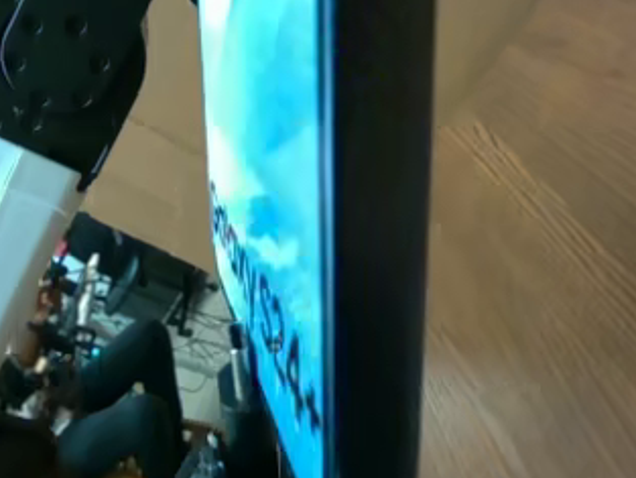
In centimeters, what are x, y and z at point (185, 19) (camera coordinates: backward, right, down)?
(-78.2, -16.0, -26.5)

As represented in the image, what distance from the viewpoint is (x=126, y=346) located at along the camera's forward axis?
2444 millimetres

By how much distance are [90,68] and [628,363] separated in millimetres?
431

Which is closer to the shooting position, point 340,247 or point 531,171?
point 340,247

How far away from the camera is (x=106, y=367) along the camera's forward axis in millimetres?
2388

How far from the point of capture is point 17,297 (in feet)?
0.864

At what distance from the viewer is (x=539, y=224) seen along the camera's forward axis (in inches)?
24.88

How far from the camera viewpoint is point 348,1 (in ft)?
0.155

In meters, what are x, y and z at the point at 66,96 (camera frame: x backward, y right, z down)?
(-0.228, -0.090, -0.051)

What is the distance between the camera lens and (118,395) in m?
2.345

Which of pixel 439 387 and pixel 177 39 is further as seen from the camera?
pixel 177 39

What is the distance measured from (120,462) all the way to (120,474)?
0.197 feet

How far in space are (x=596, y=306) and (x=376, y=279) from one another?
534 millimetres

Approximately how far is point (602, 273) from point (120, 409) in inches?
74.72

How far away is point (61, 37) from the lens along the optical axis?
21.7 cm

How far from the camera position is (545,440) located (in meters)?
0.525

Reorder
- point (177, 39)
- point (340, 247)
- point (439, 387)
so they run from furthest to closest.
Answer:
point (177, 39) > point (439, 387) > point (340, 247)
